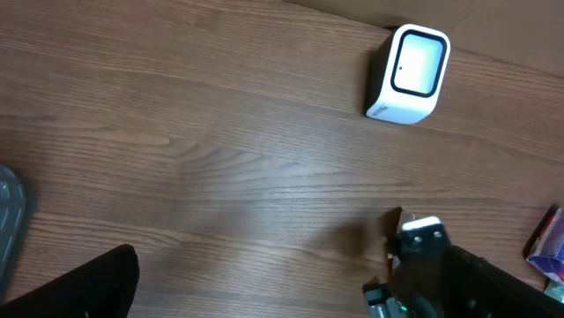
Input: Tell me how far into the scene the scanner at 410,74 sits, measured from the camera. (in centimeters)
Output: about 39.9 cm
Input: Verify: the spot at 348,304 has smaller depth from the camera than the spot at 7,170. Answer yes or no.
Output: no
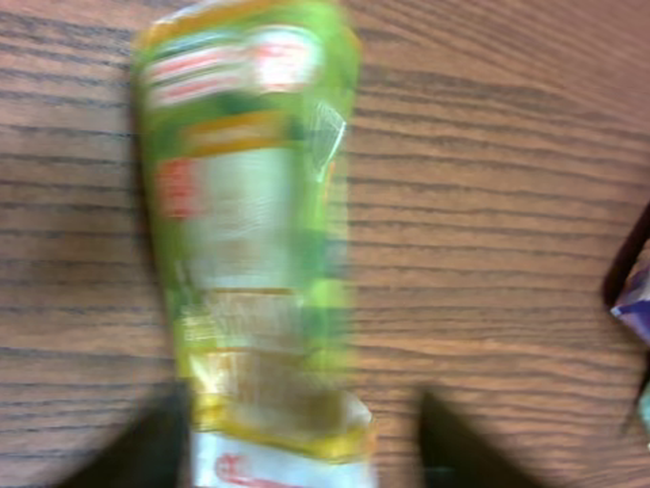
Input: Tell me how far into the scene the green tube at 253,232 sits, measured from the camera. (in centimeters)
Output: about 10.6 cm
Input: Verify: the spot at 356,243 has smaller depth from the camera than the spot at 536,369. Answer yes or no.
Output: yes
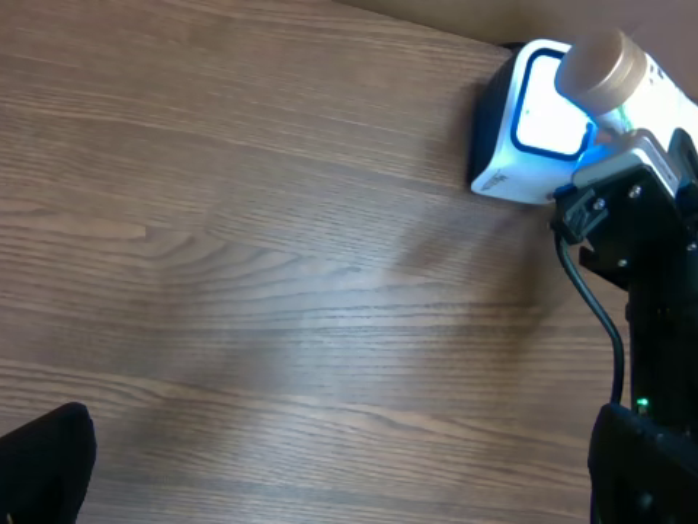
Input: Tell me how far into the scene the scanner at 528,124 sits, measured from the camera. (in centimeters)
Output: about 40.2 cm
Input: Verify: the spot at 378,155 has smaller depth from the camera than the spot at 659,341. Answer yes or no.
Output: no
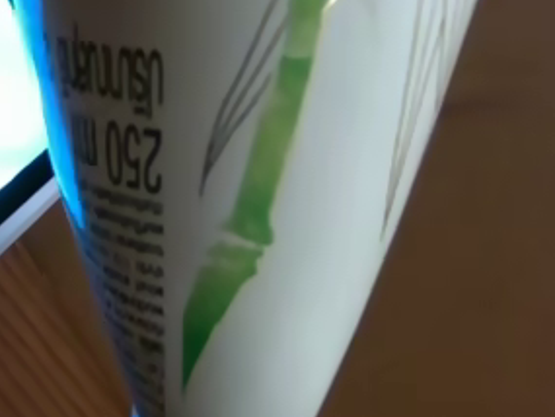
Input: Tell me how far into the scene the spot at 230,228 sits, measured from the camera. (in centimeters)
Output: about 6.0 cm
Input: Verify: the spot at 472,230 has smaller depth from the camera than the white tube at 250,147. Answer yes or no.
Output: no
